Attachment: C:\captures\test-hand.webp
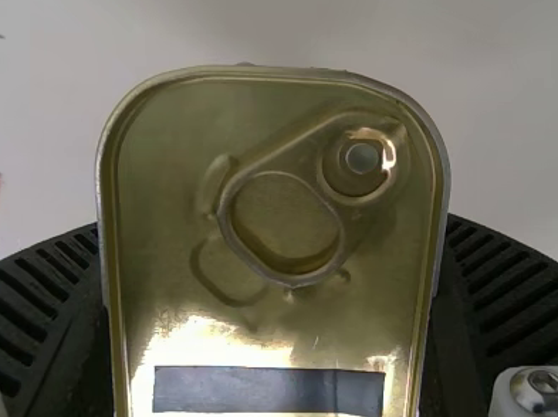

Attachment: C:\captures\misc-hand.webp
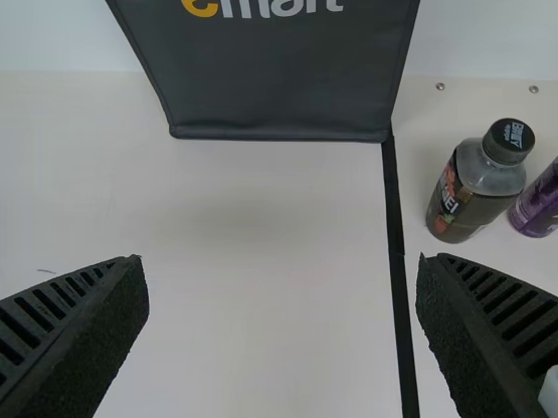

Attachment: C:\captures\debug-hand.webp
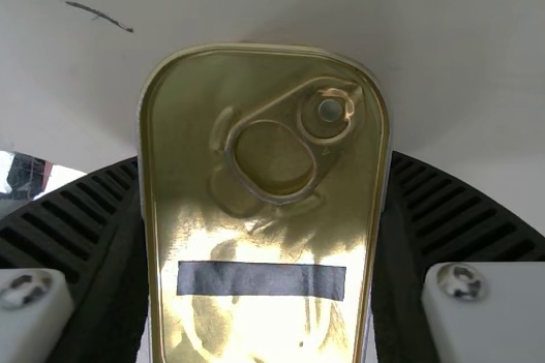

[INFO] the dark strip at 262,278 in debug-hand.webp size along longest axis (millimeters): 38
